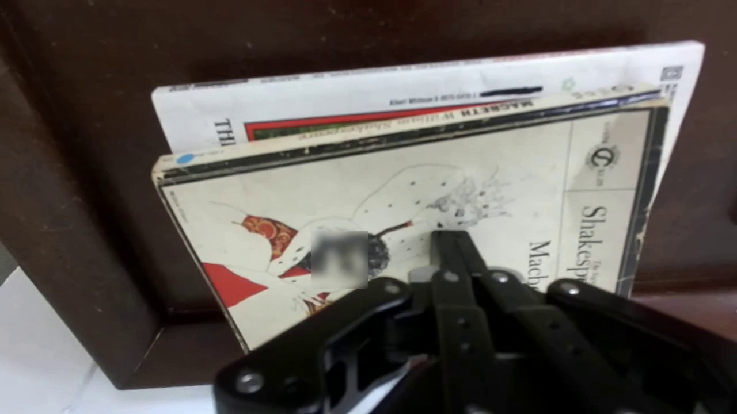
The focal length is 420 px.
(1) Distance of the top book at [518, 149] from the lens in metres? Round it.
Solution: 0.15m
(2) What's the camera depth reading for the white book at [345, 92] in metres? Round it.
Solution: 0.15m
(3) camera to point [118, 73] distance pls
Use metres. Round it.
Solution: 0.17m
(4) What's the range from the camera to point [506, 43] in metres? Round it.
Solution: 0.16m
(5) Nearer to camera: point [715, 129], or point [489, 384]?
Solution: Point [489, 384]
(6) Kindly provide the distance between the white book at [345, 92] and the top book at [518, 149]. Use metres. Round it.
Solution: 0.06m
